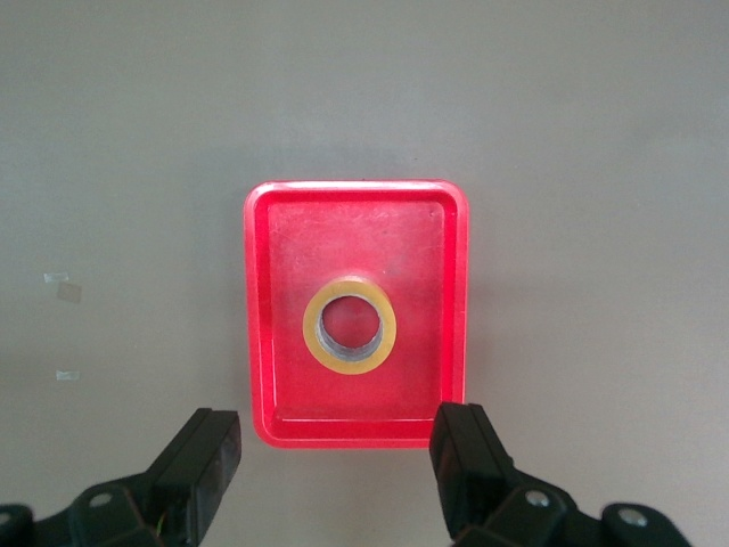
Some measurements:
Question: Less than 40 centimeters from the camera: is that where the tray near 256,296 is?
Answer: no

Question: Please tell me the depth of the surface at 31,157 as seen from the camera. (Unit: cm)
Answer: 54.2 centimeters

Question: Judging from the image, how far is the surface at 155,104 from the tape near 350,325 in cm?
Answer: 36.1 centimeters

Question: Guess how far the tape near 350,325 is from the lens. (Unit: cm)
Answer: 56.4 centimeters

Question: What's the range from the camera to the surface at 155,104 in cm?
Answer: 53.2 centimeters

